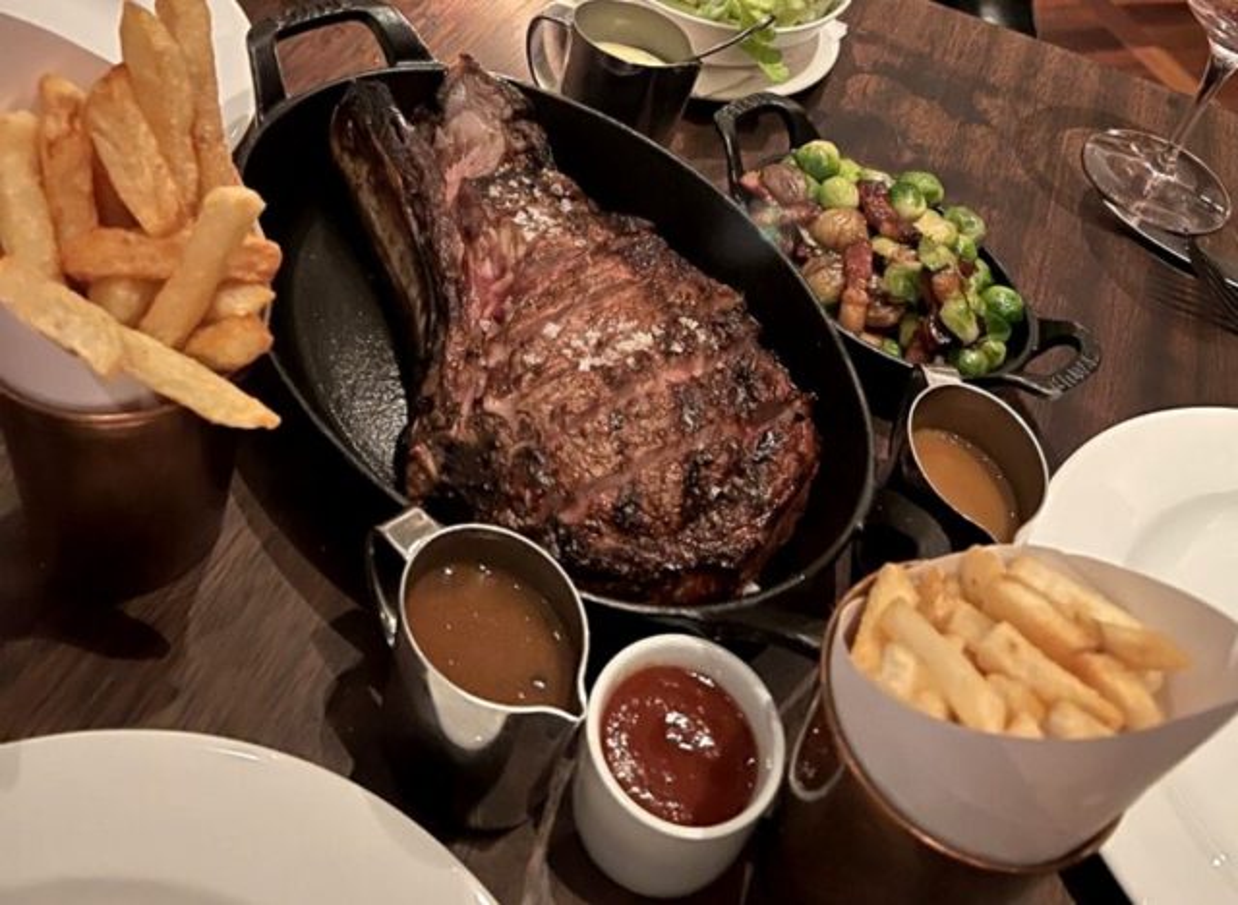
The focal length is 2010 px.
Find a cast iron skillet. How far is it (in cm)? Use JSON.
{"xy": [892, 368], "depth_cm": 84.2}
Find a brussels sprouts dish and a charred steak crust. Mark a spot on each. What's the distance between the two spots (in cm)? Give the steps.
Brussels sprouts dish: pixel (886, 256), depth ≈ 90.4 cm
Charred steak crust: pixel (573, 356), depth ≈ 75.8 cm
Difference across the image ≈ 14.7 cm
Depth difference = 90.4 − 75.8 = 14.6 cm
Distance = √(difference across the image² + depth difference²) = √(14.7² + 14.6²) = 20.7 cm
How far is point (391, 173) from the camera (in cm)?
80.8
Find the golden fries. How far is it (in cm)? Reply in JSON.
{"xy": [1010, 648], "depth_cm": 59.5}
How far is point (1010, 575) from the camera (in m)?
0.61
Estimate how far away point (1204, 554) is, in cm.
85.2
